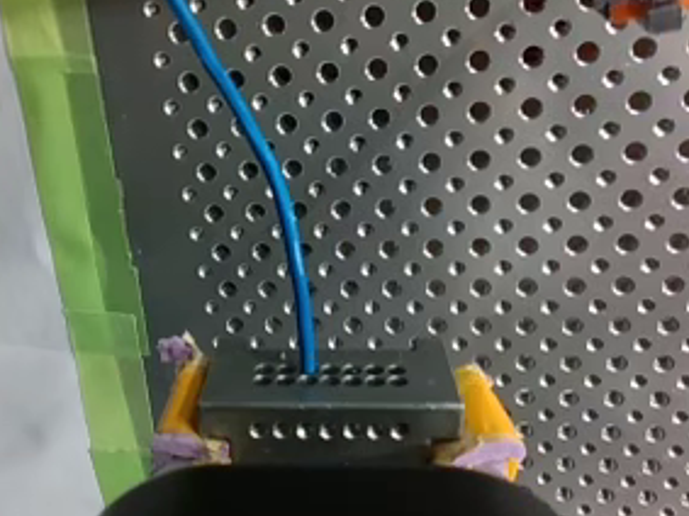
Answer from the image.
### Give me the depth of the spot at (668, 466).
36.0 centimetres or so.

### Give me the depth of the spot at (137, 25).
30.4 centimetres or so.

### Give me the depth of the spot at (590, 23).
27.9 centimetres or so.

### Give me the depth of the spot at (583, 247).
32.0 centimetres or so.

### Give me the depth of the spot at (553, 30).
28.3 centimetres or so.

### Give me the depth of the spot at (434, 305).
34.0 centimetres or so.

